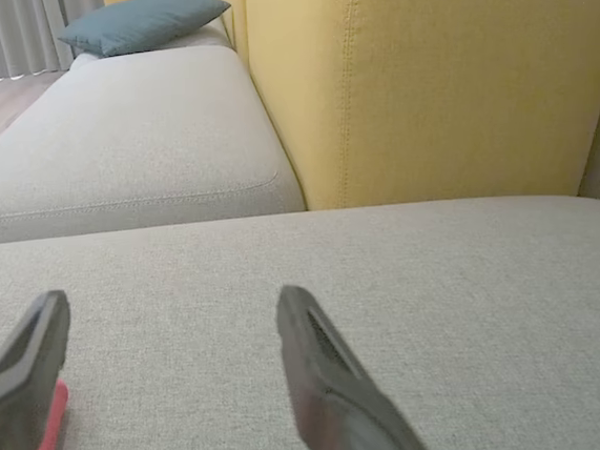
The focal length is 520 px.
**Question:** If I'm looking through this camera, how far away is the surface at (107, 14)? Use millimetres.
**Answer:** 1754 millimeters

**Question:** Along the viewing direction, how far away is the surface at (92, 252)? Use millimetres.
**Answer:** 462 millimeters

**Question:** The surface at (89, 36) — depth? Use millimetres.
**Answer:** 1681 millimeters

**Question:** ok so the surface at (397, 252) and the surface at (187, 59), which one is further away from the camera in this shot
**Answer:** the surface at (187, 59)

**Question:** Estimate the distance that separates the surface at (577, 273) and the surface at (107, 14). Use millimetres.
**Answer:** 1758 millimeters

